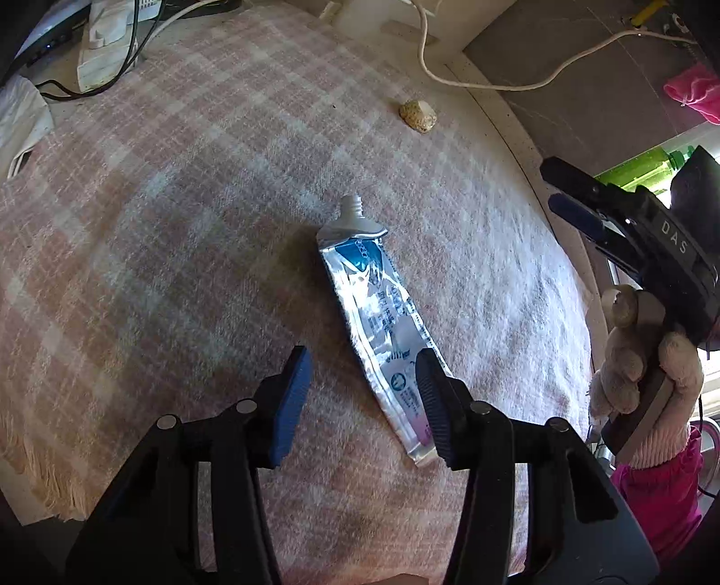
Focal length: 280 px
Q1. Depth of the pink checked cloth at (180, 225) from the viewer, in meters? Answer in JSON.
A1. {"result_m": 0.114}

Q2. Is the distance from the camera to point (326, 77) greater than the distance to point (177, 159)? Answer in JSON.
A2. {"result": true}

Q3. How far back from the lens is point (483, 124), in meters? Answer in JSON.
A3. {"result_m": 0.364}

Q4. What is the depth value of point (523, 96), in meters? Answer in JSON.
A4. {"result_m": 0.332}

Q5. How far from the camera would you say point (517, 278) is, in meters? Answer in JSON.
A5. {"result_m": 0.258}

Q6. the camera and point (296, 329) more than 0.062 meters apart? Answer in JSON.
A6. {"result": true}

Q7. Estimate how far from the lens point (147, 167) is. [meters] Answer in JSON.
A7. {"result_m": 0.107}

